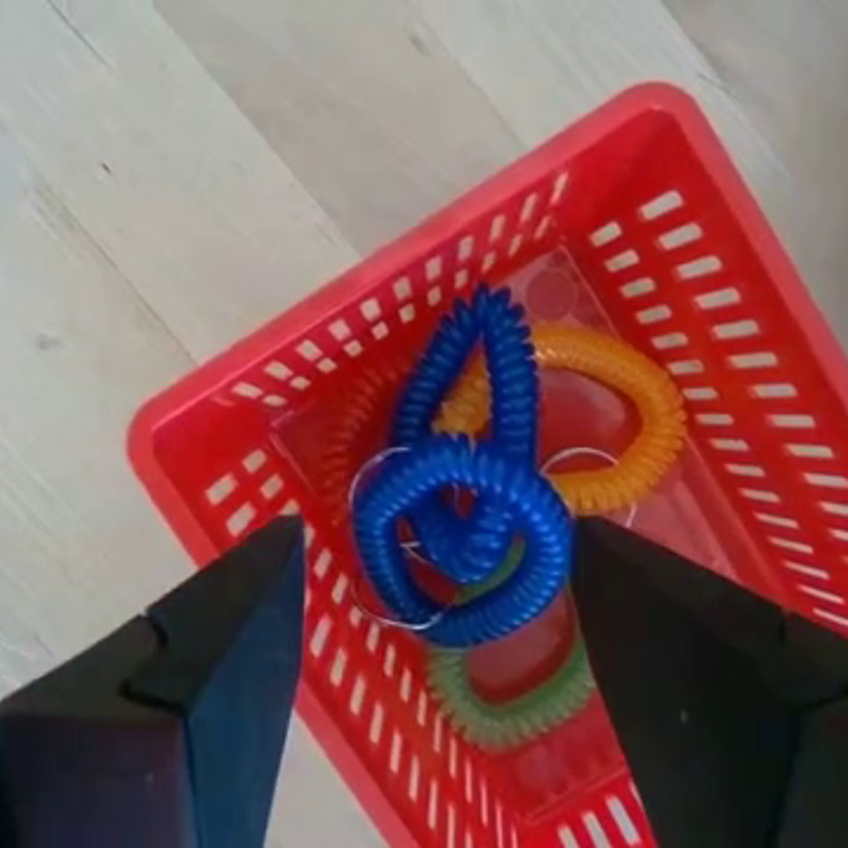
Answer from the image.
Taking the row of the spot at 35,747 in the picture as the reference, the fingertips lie above it.
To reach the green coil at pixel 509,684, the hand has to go right.
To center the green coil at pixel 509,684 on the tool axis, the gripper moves 0.02 m to the right and 0.07 m down.
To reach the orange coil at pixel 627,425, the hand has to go right.
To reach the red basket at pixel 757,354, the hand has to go right.
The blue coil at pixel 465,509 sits 0.05 m from the gripper's fingertips.
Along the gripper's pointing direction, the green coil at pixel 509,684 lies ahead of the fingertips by 0.06 m.
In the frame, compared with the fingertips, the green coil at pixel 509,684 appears lower.
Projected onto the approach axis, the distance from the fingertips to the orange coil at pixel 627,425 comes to 0.08 m.
